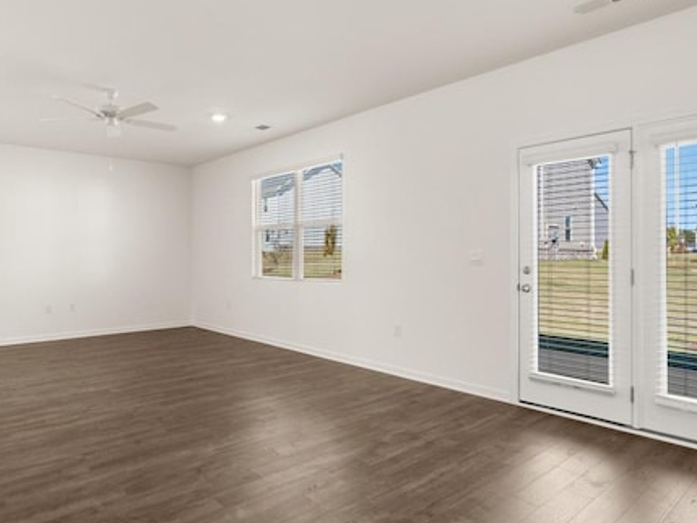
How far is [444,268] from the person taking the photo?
4.47 metres

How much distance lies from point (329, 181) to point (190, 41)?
262 cm

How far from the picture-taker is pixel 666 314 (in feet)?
11.0

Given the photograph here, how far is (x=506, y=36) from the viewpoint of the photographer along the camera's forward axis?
3.48 meters

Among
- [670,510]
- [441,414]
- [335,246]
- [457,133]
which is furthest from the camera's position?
[335,246]

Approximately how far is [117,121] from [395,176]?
8.72 ft

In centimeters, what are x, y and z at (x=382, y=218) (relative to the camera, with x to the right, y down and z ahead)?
(32, -43, 499)

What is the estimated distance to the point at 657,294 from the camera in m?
3.37

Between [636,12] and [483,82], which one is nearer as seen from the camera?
[636,12]

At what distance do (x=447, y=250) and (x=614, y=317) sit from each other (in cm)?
136

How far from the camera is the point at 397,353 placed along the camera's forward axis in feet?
15.9

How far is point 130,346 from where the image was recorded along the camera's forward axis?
5991 millimetres

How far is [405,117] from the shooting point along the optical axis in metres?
4.75

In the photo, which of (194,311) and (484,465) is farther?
(194,311)

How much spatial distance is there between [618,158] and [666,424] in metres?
1.73

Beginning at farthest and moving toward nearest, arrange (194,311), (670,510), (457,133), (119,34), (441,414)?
(194,311) > (457,133) > (441,414) > (119,34) > (670,510)

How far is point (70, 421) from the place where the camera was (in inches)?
128

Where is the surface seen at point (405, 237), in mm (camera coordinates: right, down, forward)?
(521, -227, 4770)

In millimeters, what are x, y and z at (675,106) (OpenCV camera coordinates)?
(1994, -962, 3294)

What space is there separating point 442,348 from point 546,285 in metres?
1.07

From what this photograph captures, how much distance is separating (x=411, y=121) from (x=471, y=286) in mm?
1647

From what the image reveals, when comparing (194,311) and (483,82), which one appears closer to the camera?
(483,82)

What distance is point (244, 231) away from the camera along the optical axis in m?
6.89
